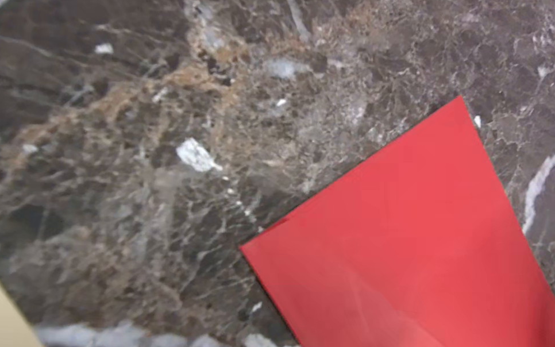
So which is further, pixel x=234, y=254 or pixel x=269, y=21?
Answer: Pixel x=269, y=21.
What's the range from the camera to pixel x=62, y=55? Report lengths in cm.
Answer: 11.4 cm.
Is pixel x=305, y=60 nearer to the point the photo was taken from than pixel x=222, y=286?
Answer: No.
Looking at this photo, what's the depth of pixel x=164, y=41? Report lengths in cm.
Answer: 12.3 cm.
